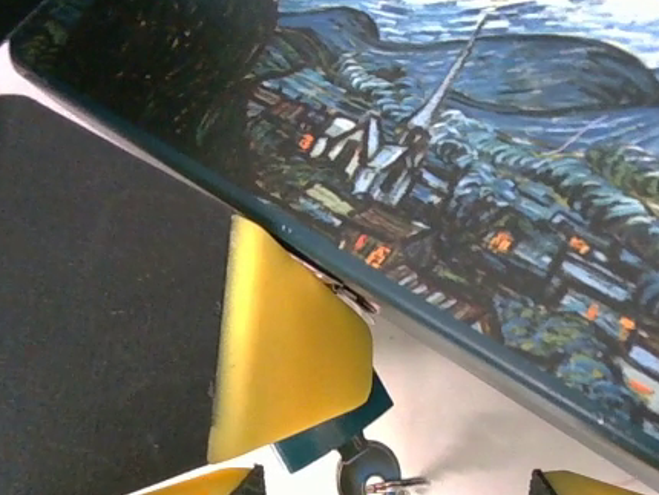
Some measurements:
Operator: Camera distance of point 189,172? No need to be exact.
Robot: About 11 cm from the camera.
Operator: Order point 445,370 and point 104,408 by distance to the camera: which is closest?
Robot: Point 104,408, by the look of it.
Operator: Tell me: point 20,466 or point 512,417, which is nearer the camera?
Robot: point 20,466
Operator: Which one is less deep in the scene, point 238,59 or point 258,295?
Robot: That would be point 258,295.
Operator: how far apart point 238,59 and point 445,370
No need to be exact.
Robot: I'd say 10 cm.
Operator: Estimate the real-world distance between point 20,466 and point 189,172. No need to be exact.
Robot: Best guess: 6 cm.
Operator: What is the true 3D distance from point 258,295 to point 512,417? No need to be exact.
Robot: Just about 10 cm.
